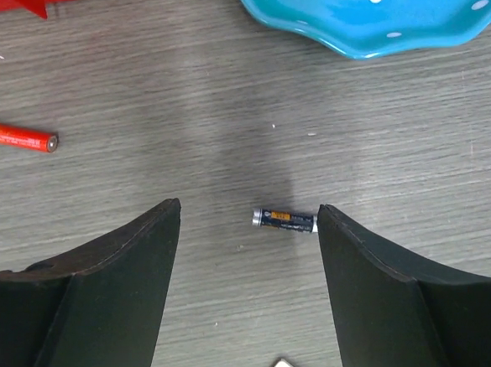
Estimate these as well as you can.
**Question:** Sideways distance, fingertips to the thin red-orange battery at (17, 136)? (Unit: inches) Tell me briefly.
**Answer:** Estimate: 4.8 inches left.

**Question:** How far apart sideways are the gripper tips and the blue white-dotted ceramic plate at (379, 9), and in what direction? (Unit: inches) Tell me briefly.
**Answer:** Looks like 2.6 inches right.

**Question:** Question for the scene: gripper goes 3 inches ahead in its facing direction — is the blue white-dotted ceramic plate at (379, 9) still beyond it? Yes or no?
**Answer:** Yes.

